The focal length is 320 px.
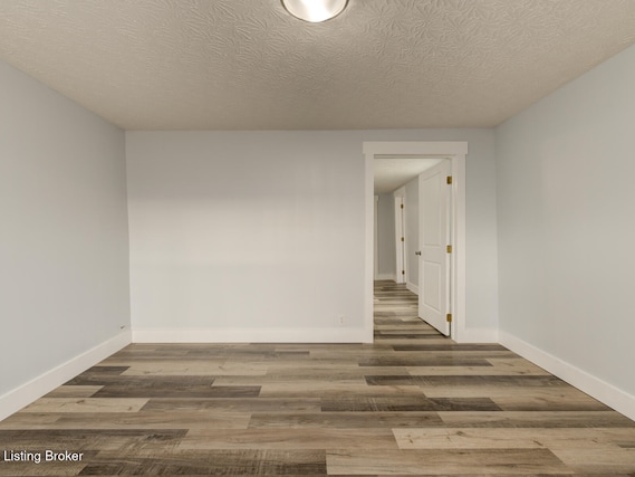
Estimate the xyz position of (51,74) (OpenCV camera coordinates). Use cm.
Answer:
(-190, -117, 224)

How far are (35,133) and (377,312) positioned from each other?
457cm

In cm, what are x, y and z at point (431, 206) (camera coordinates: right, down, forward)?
(149, -42, 413)

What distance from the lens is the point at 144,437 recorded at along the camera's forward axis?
73.5 inches

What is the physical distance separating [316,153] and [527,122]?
204 cm

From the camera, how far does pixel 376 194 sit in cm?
892

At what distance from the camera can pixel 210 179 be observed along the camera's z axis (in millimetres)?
3479

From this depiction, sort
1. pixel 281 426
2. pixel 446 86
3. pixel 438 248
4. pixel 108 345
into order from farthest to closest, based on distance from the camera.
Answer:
pixel 438 248, pixel 108 345, pixel 446 86, pixel 281 426

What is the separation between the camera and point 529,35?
6.00ft

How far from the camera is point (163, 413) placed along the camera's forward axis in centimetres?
211

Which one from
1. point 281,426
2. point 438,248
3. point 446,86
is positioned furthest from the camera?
point 438,248

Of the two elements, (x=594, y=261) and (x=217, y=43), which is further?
(x=594, y=261)

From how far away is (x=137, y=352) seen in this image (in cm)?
322

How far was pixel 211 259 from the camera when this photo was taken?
11.4ft

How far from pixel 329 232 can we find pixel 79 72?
8.13 feet

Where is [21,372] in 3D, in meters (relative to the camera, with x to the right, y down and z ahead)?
(-2.07, 0.94, 2.19)

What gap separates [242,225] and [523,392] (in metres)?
2.94

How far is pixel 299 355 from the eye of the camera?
313cm

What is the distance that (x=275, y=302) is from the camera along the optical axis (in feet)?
11.5

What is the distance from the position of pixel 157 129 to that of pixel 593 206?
398 cm

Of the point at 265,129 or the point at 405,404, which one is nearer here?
the point at 405,404

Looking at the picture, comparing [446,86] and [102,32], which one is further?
[446,86]

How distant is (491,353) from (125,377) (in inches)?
134
